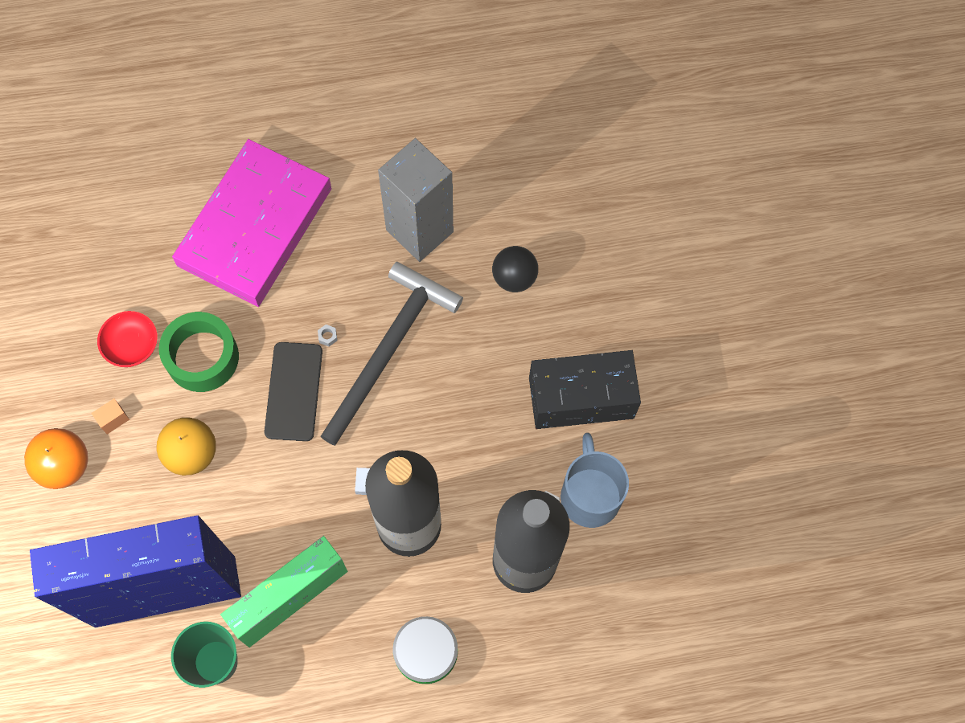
[request] Relative to the camera, is the nut at (324,330) farther off than the bottle at (404,502)?
1: No
2: Yes
[reply] 2
[request] Work out how far the box at (417,199) is from the camera's viewpoint.
1: 6.4 m
2: 2.7 m
3: 4.2 m
4: 1.8 m
[reply] 4
[request] Give me the depth of the block at (110,416).
1: 4.2 m
2: 2.8 m
3: 1.9 m
[reply] 3
[request] Please verify whether the lens is less than 3 m from the surface at (289,387).
1: No
2: Yes
[reply] 2
[request] Checking: how far is the surface at (388,535) from my camera right now?
1: 1.0 m
2: 5.2 m
3: 3.0 m
4: 1.7 m
[reply] 4
[request] How far back from the lens is the surface at (519,503)?
1: 0.3 m
2: 1.6 m
3: 0.7 m
4: 0.2 m
[reply] 2
[request] In this picture, how far from the camera is the surface at (451,342)?
1: 1.9 m
2: 6.5 m
3: 2.9 m
4: 4.3 m
[reply] 1
[request] The surface at (420,291) — depth?
1: 0.9 m
2: 0.5 m
3: 1.9 m
[reply] 3
